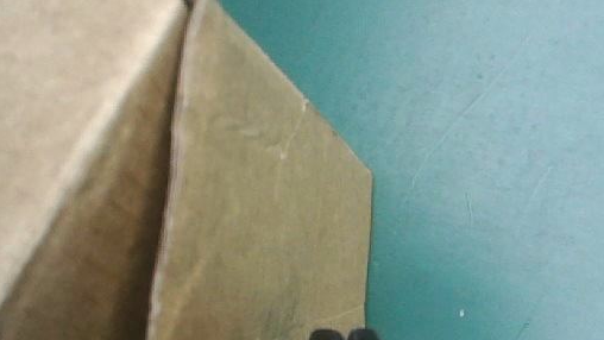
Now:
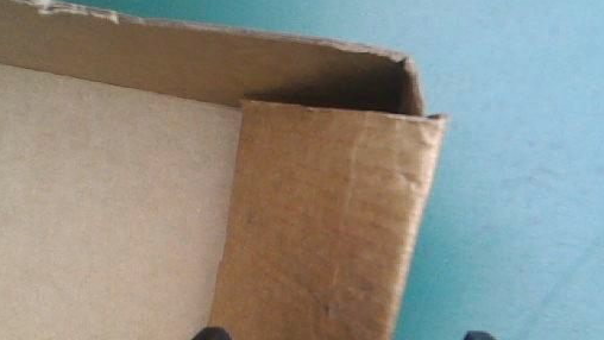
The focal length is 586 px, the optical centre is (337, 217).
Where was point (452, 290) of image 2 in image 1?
[556, 198]
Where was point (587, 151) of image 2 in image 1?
out of view
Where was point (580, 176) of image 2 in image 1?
out of view
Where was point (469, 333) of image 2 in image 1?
on the gripper
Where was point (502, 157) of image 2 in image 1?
out of view
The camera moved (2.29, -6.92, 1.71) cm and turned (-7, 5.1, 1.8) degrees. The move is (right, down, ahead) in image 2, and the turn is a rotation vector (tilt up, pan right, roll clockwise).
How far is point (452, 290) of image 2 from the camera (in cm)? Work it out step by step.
Match in image 1: (556, 198)
Lens distortion: small
Without the rotation = (556, 198) rotated by (7, -5.1, -1.8) degrees = (499, 121)
Shift in y = 121 − 290 = -169 px
Pixels from centre = 121 − 217 = -96 px
Depth = (focal length × move down − pixels from centre × move ahead) ÷ shift = (586 × (-6.92) − (-96) × 1.71) ÷ (-169) = (-4055.12 − (-164.16)) ÷ (-169) = -3890.96 ÷ (-169) = 23.0 cm
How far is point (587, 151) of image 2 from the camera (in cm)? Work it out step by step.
Match in image 1: out of view, so can't triangulate
Depth ≈ 22.1 cm
